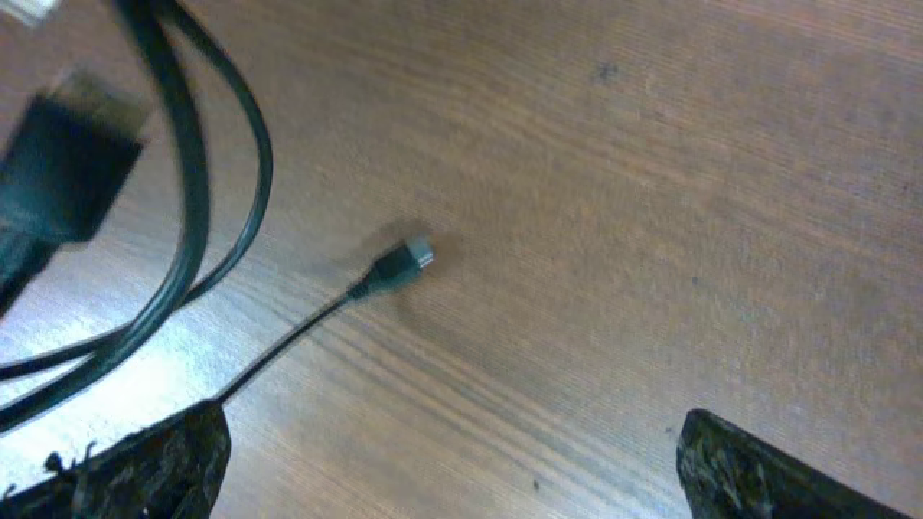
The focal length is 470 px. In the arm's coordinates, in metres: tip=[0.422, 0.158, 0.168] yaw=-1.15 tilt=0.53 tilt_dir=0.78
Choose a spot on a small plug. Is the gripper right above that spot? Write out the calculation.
Small plug: at (411, 260)
Spot straight below the gripper: (520, 338)
Error right in the picture ≈ -0.063 m
Error up in the picture ≈ 0.045 m
Picture right, in the arm's axes = (cos(yaw), sin(yaw)) = (cos(-1.15), sin(-1.15)) = (0.408, -0.913)
Picture up, in the arm's axes = (-sin(yaw), cos(yaw)) = (0.913, 0.408)
Move = error right × picture right + error up × picture up = -0.063 × (0.408, -0.913) + 0.045 × (0.913, 0.408) = (0.015, 0.076) m
Target = tip + move = (0.422, 0.158) + (0.015, 0.076) = (0.437, 0.234) m
Length of the move = √(0.015² + 0.076²) = 0.077 m
Lined up (within 0.02 m)? 0.077 ≥ 0.02, so no
